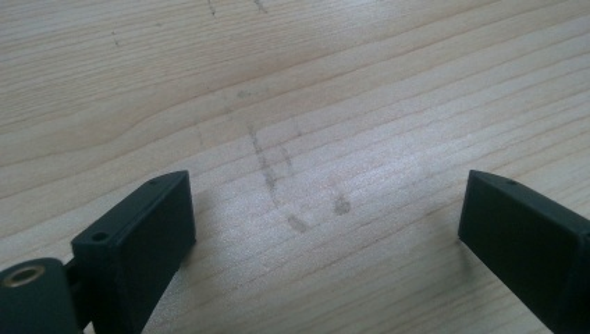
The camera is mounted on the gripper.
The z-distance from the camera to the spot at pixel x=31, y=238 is 10.6 cm.
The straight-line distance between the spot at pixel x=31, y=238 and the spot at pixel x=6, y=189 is 2.2 cm.
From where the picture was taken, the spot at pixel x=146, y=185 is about 7.9 cm away.
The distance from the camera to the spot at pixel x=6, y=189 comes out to 11.1 cm.
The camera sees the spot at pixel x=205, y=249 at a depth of 10.7 cm.
